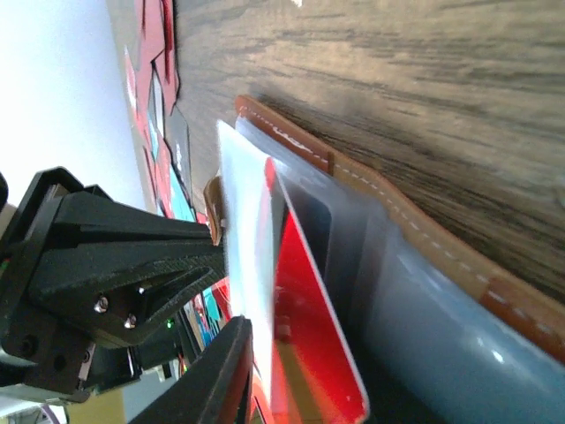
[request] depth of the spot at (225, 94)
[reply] Around 14.7 centimetres
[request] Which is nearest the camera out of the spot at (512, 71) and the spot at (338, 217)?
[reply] The spot at (512, 71)
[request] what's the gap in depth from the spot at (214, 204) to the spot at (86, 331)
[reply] Around 2.2 centimetres
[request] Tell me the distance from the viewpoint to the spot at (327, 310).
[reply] Around 8.0 centimetres
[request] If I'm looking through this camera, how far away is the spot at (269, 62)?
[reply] Around 10.6 centimetres
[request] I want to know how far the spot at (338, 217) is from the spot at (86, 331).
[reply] Around 13.7 centimetres
